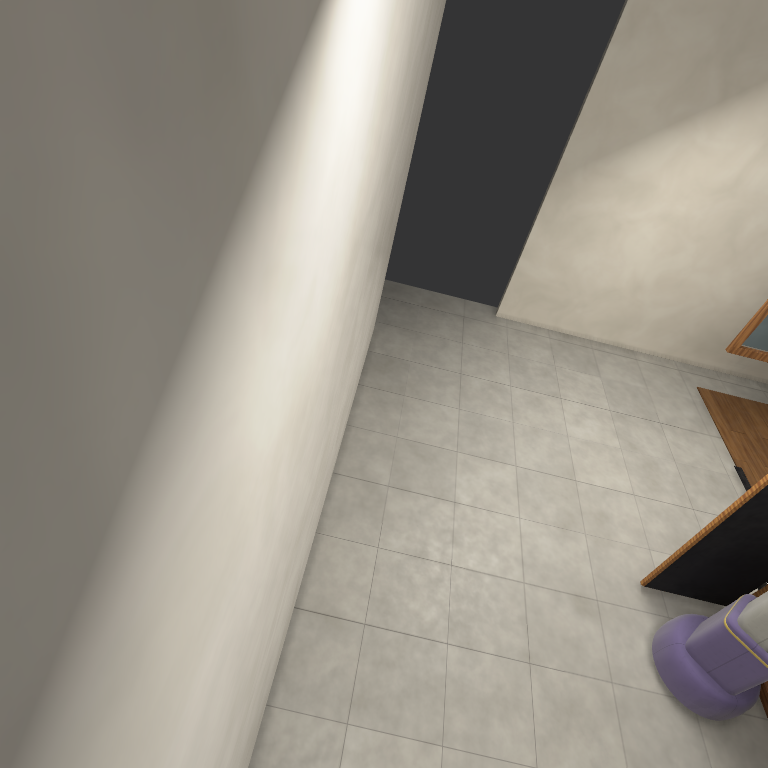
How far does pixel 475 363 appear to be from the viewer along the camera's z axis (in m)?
3.927

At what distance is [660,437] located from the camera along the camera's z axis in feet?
12.127

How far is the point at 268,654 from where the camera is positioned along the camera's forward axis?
1.506 meters

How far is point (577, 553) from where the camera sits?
2.809 metres

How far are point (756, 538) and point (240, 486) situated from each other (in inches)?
104.21

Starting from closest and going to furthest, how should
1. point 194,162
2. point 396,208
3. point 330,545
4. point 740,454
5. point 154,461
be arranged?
1. point 194,162
2. point 154,461
3. point 330,545
4. point 396,208
5. point 740,454

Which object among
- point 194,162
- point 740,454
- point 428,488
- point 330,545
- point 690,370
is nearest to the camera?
point 194,162

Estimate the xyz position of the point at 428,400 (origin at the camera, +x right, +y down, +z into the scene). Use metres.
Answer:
(0.317, 0.118, 3.505)

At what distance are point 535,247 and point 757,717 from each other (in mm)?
3231

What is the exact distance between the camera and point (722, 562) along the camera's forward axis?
2.453m

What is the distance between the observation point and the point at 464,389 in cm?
366.8

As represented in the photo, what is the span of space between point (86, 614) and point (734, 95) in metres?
4.275

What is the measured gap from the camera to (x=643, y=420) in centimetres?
380.6

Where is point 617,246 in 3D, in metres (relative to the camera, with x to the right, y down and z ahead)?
(1.862, -1.097, 3.921)

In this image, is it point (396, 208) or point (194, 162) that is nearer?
point (194, 162)

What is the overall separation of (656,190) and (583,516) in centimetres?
243.9

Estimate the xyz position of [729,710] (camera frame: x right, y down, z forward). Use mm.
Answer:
(1532, 1448, 2180)

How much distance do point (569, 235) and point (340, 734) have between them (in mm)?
3639

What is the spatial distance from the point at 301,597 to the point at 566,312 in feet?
10.843

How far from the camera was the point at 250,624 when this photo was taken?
3.041ft

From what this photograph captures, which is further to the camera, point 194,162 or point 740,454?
point 740,454

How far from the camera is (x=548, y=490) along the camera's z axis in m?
3.109
